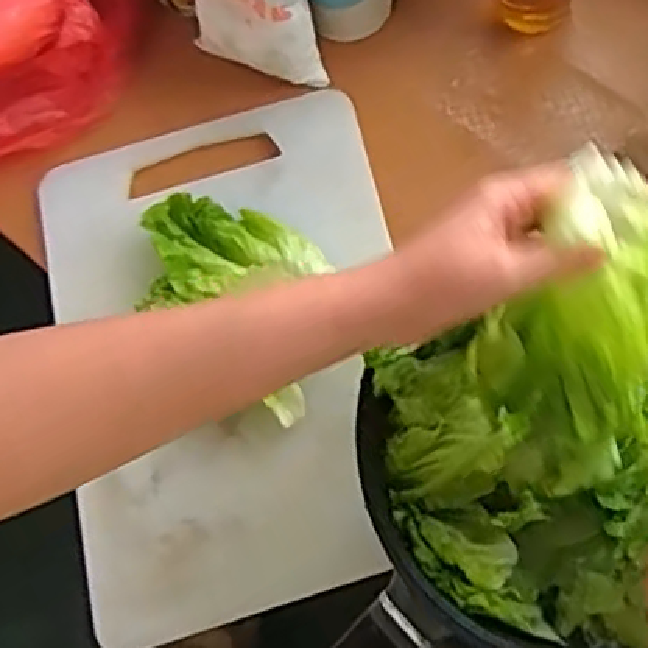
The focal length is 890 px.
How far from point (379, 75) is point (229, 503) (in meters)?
0.38

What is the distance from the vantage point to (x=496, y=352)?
45.4 centimetres

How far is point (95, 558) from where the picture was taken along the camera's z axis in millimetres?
683

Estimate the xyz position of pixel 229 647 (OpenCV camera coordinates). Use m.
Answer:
(-0.104, 0.389, 1.200)

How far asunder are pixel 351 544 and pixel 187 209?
0.28 meters

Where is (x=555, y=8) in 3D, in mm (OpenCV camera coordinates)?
(188, -258, 686)

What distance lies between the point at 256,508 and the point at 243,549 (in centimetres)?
2.8

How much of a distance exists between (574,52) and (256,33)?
263mm

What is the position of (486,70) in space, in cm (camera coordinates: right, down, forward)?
(13.9, -21.8, 73.9)

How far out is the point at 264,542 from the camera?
2.203ft

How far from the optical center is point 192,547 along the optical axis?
68.0cm

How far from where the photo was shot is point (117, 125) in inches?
30.62

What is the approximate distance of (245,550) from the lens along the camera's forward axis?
2.205ft

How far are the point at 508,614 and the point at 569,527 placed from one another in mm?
67

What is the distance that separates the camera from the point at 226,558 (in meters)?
0.67

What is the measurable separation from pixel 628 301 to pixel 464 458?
177 millimetres

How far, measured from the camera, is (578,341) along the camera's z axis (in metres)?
0.43

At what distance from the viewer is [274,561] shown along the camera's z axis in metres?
0.67
